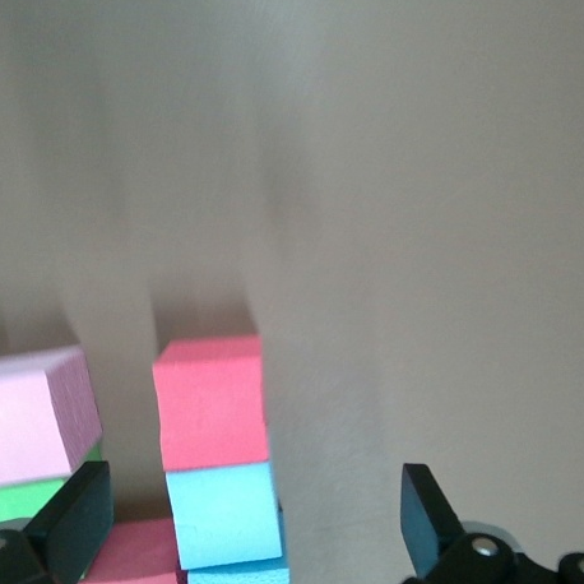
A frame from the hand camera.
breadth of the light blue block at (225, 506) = 5.7 centimeters
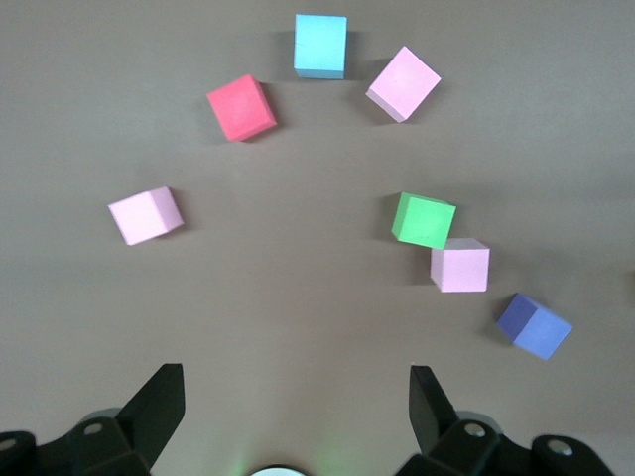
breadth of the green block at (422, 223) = 7.2 centimeters
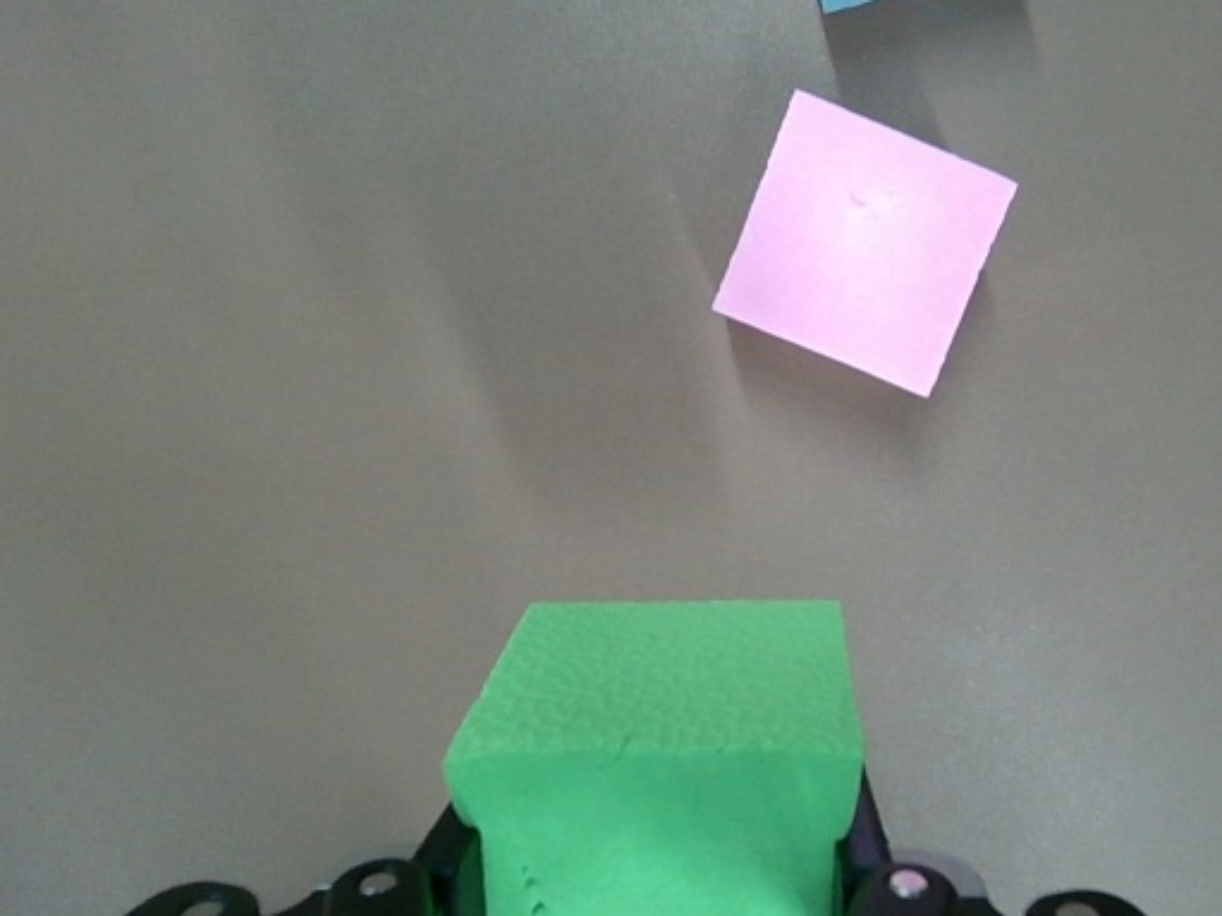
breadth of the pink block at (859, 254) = 6.2 centimeters
